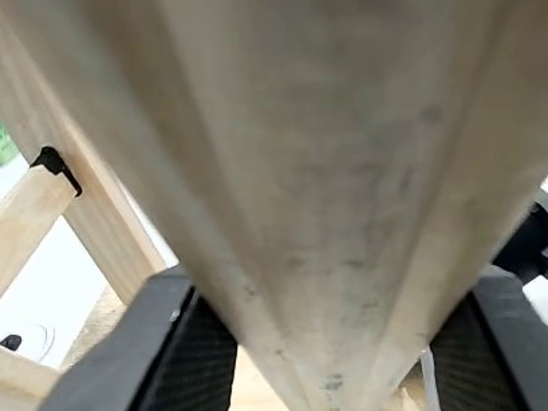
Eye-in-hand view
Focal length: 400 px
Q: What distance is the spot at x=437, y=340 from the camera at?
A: 7.5 cm from the camera.
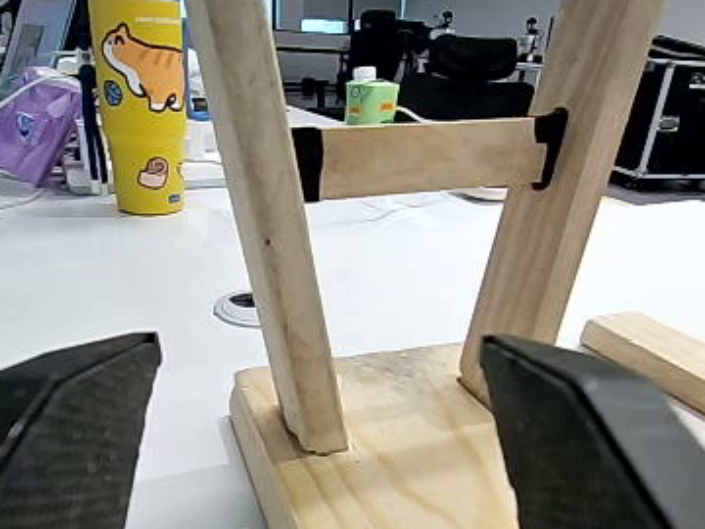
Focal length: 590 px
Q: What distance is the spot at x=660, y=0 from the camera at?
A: 23.3 cm from the camera.
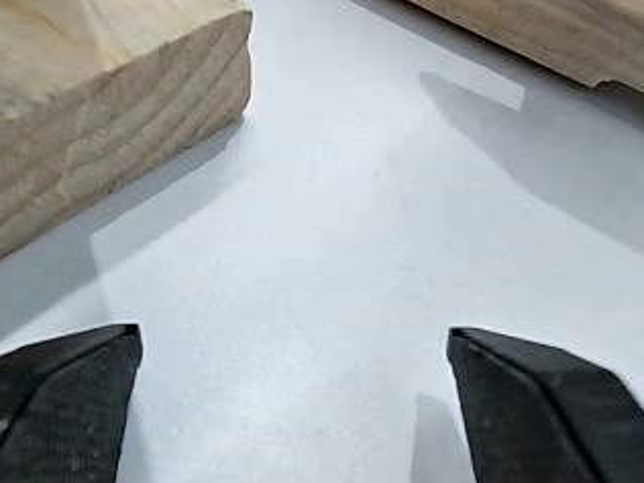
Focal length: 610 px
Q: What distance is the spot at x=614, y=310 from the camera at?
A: 13.4 cm from the camera.
